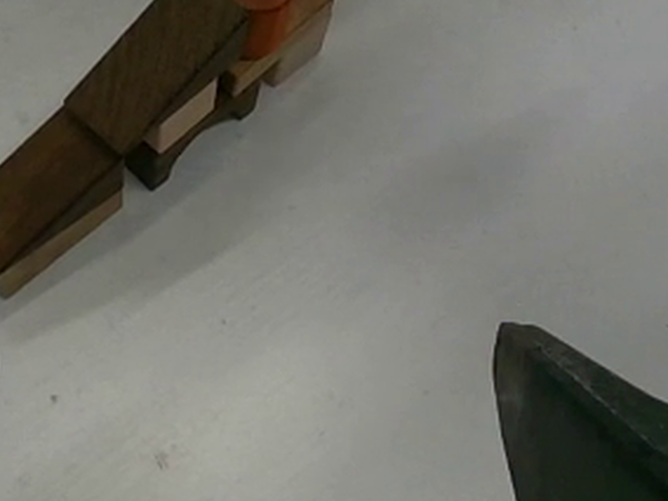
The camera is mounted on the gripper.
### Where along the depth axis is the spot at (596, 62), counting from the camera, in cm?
44.3 cm

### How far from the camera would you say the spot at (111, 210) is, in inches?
13.9 in

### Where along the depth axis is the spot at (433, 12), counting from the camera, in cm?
43.6 cm

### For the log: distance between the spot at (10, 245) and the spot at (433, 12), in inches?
9.0 in

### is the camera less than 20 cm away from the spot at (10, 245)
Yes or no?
no

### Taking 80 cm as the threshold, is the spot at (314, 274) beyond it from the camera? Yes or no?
no

